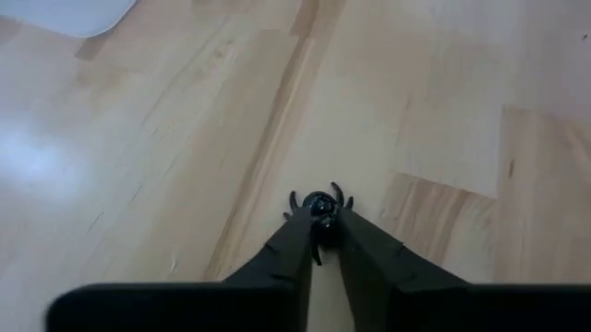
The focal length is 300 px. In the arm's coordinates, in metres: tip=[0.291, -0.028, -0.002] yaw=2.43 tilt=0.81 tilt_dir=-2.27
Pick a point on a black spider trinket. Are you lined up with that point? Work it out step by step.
Black spider trinket: pixel (321, 205)
Going straight down, the gripper lands at: (324, 226)
Gap right in the image ≈ -0.002 m
Gap up in the image ≈ 0.008 m
Image right, in the arm's axes = (cos(yaw), sin(yaw)) = (cos(2.43), sin(2.43)) = (-0.757, 0.653)
Image up, in the arm's axes = (-sin(yaw), cos(yaw)) = (-0.653, -0.757)
Move = gap right × image right + gap up × image up = -0.002 × (-0.757, 0.653) + 0.008 × (-0.653, -0.757) = (-0.004, -0.007) m
Target = tip + move = (0.291, -0.028) + (-0.004, -0.007) = (0.287, -0.035) m
Length of the move = √((-0.004)² + (-0.007)²) = 0.008 m
Lined up (within 0.02 m)? 0.008 < 0.02, so yes
